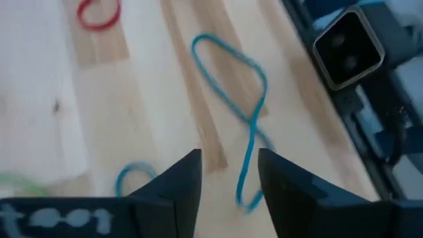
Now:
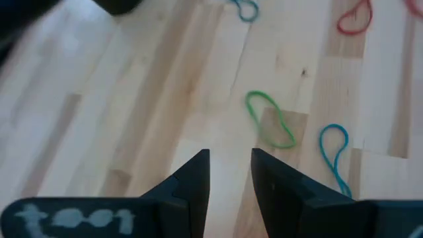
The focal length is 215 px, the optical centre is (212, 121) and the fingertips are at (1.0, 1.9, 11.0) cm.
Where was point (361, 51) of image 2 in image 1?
[124, 48]
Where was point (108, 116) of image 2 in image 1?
out of view
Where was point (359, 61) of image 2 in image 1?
[127, 62]
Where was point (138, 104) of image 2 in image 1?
out of view
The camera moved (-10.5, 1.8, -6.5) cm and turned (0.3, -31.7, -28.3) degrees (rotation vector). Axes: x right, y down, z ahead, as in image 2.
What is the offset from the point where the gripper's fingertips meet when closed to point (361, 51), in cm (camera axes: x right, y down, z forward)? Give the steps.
Match in image 1: (124, 48)
Lens distortion: small
Corrected for the turn = (124, 48) rotated by (-0.3, 31.7, 28.3) degrees = (287, 47)
Shift in x = 287 − 361 = -74 px
Pixels from centre = 287 − 212 = 75 px
Depth = (focal length × move right − pixels from centre × move ahead) ÷ shift = (215 × (-10.5) − 75 × (-6.5)) ÷ (-74) = (-2257.5 − (-487.5)) ÷ (-74) = -1770 ÷ (-74) = 23.9 cm
Right of the camera ≈ 16.7 cm
Down from the camera ≈ -7.9 cm
Offset = (right, down, depth) − fingertips = (16.7, -7.9, 23.9) − (1.0, 1.9, 11.0) = (15.7, -9.8, 12.9) cm
Is that point where the fingertips would close? no
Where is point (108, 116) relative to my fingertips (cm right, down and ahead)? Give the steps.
Match in image 1: out of view, so can't triangulate
Depth by eye ≈ 29.6 cm
Right of the camera ≈ -14.6 cm
Down from the camera ≈ -0.6 cm
Offset = (right, down, depth) − fingertips = (-14.6, -0.6, 29.6) − (1.0, 1.9, 11.0) = (-15.6, -2.5, 18.6) cm
Is that point where the fingertips would close? no
